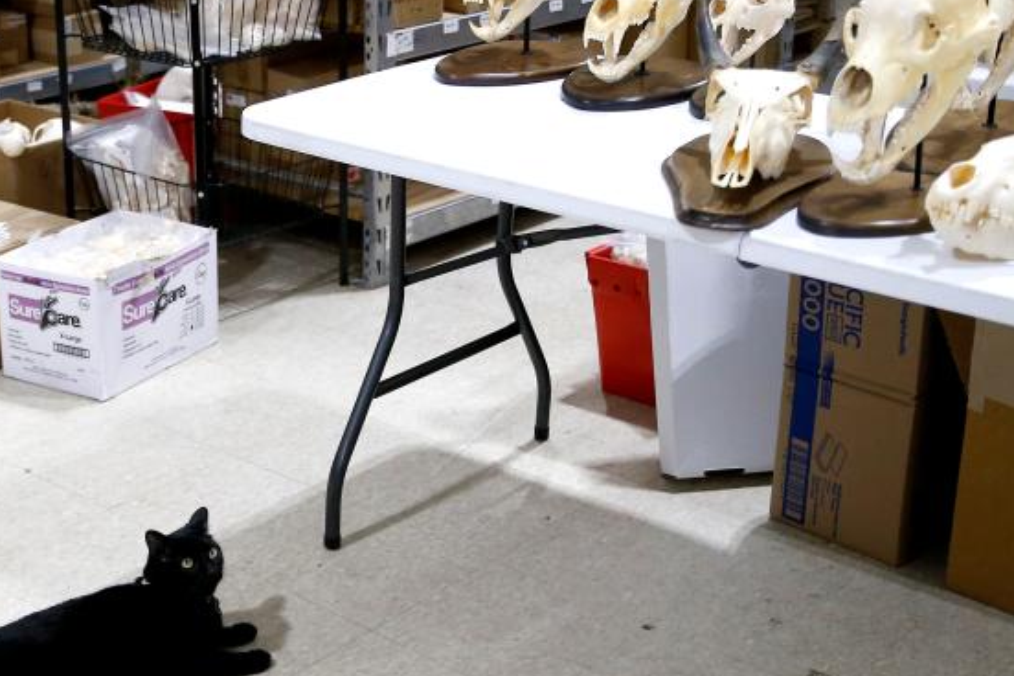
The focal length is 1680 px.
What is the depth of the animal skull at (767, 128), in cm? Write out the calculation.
Endpoints: (745, 68), (745, 187)
Actual span ≈ 16.0 cm
Span in pixels = 187 - 68 = 119 px
Depth = focal length * actual span / span in pixels = 1680 * 16.0 / 119 = 225.9 cm
